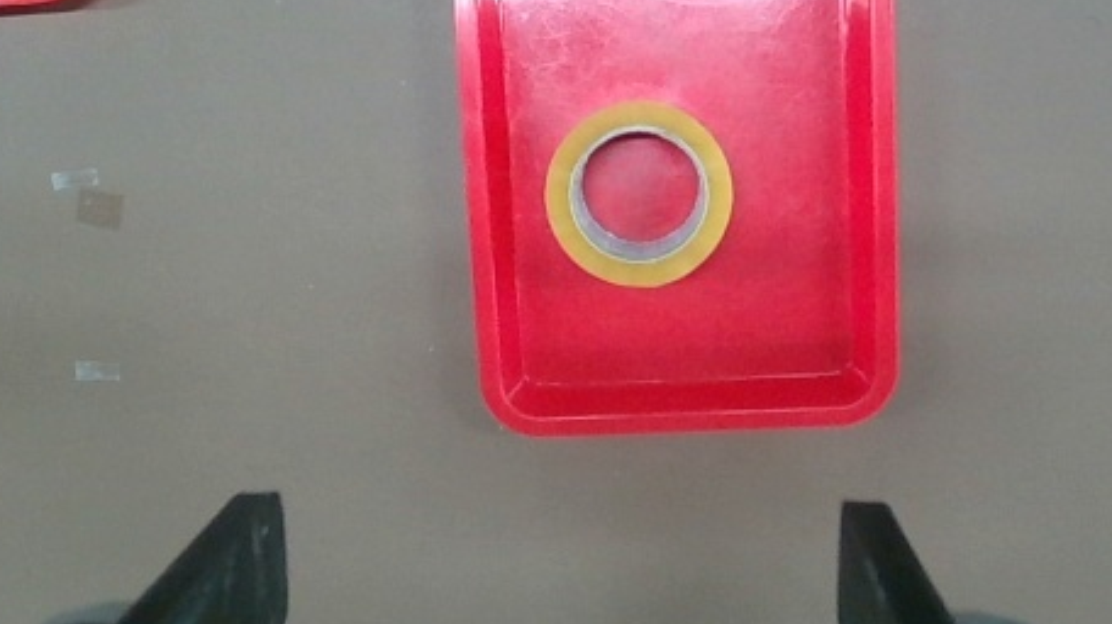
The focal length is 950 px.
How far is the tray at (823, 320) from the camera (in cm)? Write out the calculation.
True size ≈ 26.3 cm
Edge pixels: (467, 170), (896, 154)
Apparent size = √((896 − 467)² + (170 − 154)²) = 429 px
Distance = focal length × true size / apparent size = 950 × 26.3 / 429 = 58.2 cm
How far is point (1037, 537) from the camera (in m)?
0.632
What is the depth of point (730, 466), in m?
0.632
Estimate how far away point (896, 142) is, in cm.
57.6
